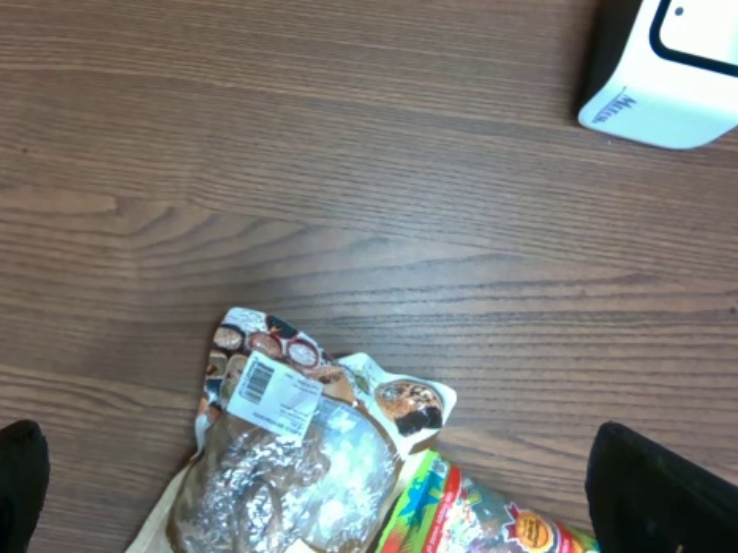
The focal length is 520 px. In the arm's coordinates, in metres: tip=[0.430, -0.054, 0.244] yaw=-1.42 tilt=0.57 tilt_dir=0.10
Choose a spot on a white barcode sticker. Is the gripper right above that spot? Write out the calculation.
White barcode sticker: at (274, 400)
Where the gripper would land: (298, 365)
Offset right in the picture ≈ -0.014 m
Offset up in the picture ≈ -0.021 m
Picture right, in the arm's axes = (cos(yaw), sin(yaw)) = (cos(-1.42), sin(-1.42)) = (0.150, -0.989)
Picture up, in the arm's axes = (-sin(yaw), cos(yaw)) = (0.989, 0.150)
Move = offset right * picture right + offset up * picture up = -0.014 * (0.150, -0.989) + (-0.021) * (0.989, 0.150) = (-0.023, 0.011) m
Target = tip + move = (0.430, -0.054) + (-0.023, 0.011) = (0.407, -0.043) m
Length of the move = sqrt((-0.023)^2 + 0.011^2) = 0.025 m
Lined up (within 0.02 m)? 0.025 >= 0.02, so no
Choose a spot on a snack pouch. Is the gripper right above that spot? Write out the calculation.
Snack pouch: at (320, 425)
Where the gripper would land: (298, 365)
Offset right in the picture ≈ 0.013 m
Offset up in the picture ≈ -0.035 m
Picture right, in the arm's axes = (cos(yaw), sin(yaw)) = (cos(-1.42), sin(-1.42)) = (0.150, -0.989)
Picture up, in the arm's axes = (-sin(yaw), cos(yaw)) = (0.989, 0.150)
Move = offset right * picture right + offset up * picture up = 0.013 * (0.150, -0.989) + (-0.035) * (0.989, 0.150) = (-0.033, -0.018) m
Target = tip + move = (0.430, -0.054) + (-0.033, -0.018) = (0.397, -0.072) m
Length of the move = sqrt((-0.033)^2 + (-0.018)^2) = 0.038 m
Lined up (within 0.02 m)? 0.038 >= 0.02, so no
